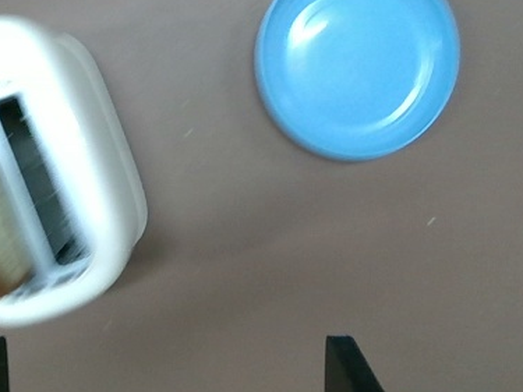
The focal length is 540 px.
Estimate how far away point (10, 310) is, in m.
0.386
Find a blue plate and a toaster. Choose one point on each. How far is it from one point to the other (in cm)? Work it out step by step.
Blue plate: at (360, 53), depth ≈ 53.9 cm
Toaster: at (24, 172), depth ≈ 39.5 cm
Gap in the image plane ≈ 30.9 cm
Depth gap = 53.9 - 39.5 = 14.4 cm
Total distance = √(gap in the image plane² + depth gap²) = √(30.9² + 14.4²) = 34.1 cm
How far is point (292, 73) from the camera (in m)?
0.536
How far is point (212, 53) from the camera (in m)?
0.539
